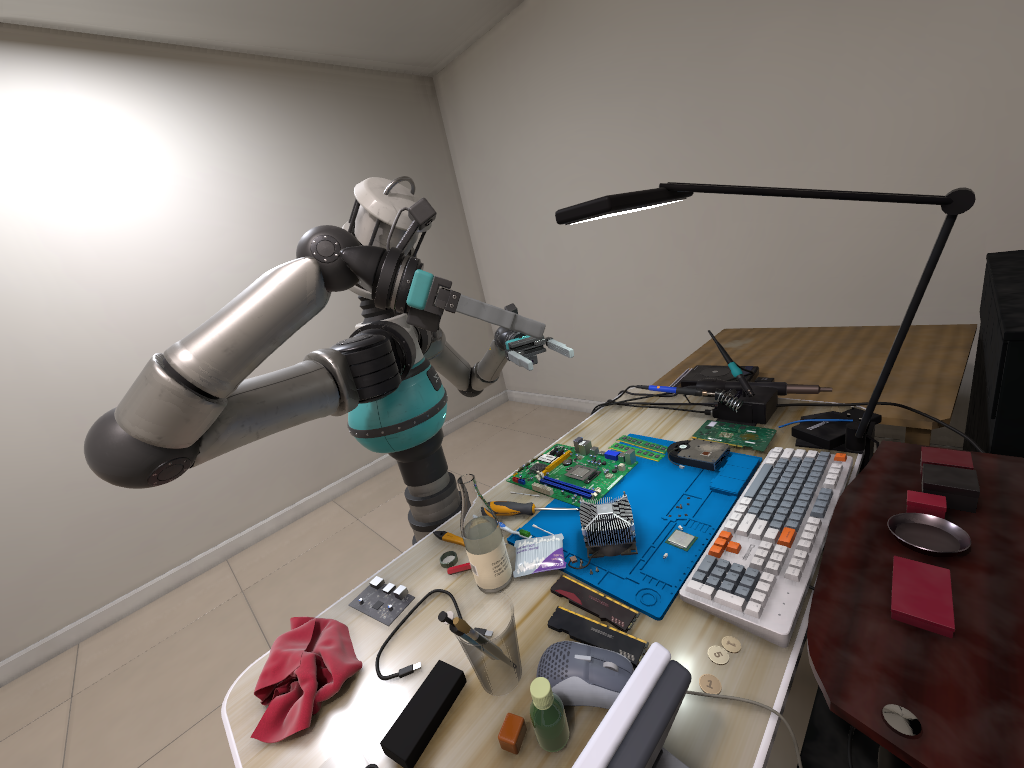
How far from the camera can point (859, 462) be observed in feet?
2.468

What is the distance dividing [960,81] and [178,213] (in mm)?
3187

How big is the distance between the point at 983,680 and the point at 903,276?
5.957 ft

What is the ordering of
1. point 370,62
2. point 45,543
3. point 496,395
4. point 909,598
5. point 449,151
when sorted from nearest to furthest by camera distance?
point 909,598 < point 45,543 < point 370,62 < point 449,151 < point 496,395

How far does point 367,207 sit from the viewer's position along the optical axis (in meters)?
0.649

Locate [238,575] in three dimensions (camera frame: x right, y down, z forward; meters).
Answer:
(-1.401, 0.981, 2.094)

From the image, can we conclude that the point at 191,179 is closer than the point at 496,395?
Yes

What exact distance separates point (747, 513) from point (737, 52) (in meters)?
1.988

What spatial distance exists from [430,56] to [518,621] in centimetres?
320.6

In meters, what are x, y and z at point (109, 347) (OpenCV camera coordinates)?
(-1.847, -0.168, 1.876)

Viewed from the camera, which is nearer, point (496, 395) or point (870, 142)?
point (870, 142)

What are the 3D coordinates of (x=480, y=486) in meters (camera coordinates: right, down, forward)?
(-0.184, 0.600, 2.392)

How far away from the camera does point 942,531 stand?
0.507 meters

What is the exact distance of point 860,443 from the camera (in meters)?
0.771

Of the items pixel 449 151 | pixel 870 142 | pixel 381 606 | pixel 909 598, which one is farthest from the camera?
pixel 449 151

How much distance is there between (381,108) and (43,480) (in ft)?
8.729

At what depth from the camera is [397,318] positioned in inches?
31.11

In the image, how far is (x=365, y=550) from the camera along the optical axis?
205.9 cm

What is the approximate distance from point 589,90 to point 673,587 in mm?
2457

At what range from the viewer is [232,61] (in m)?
2.107

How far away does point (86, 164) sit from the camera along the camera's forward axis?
1.782 meters

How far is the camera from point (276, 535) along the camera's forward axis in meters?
2.375

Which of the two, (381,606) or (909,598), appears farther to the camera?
(381,606)
